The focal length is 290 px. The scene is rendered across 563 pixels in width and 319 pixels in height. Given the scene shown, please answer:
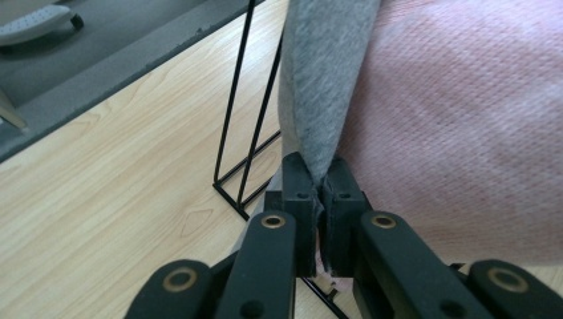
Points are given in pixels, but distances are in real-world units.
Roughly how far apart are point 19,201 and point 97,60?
50.16 inches

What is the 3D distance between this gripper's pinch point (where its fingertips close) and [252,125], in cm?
17.2

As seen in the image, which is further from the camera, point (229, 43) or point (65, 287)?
point (229, 43)

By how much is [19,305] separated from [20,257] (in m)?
0.04

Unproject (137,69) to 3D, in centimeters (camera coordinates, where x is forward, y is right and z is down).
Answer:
(122.4, -61.8, -38.4)

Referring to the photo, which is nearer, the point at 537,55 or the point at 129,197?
the point at 537,55

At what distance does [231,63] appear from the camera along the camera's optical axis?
327mm

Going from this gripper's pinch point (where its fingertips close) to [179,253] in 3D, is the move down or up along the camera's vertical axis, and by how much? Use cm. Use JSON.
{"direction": "down", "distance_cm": 6.3}

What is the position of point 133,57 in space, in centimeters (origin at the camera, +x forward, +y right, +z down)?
(126.8, -65.8, -45.0)

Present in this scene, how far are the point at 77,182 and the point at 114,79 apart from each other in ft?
3.74

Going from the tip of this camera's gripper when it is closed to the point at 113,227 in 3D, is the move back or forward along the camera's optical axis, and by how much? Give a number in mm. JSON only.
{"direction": "forward", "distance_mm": 117}

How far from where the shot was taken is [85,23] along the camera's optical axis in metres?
1.43

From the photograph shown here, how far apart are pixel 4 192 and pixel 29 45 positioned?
1561mm

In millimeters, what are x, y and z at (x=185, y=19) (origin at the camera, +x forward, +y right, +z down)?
(1393, -470, -682)

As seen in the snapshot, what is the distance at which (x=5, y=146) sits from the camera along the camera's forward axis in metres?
1.04

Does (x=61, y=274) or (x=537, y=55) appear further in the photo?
(x=61, y=274)

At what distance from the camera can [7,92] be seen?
3.938ft

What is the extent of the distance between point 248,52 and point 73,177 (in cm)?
22.0

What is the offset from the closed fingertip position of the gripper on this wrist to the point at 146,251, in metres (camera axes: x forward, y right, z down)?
(0.106, -0.113, 0.063)

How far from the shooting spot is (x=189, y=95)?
305 mm

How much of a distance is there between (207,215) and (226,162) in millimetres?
50

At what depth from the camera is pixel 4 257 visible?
0.735 ft

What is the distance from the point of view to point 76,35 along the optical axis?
1382 millimetres

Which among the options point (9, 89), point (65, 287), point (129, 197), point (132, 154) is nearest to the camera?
point (65, 287)

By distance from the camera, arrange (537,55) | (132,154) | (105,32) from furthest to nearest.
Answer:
(105,32) → (132,154) → (537,55)

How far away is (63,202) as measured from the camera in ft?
0.81

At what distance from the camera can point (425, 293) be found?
4.8 centimetres
